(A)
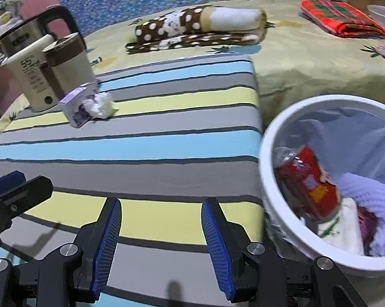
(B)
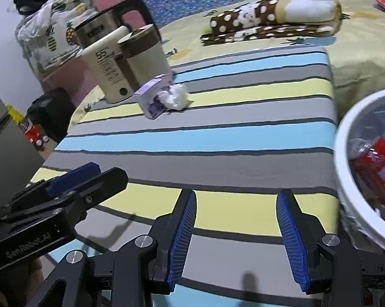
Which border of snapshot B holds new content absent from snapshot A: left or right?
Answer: left
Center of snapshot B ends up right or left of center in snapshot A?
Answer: left
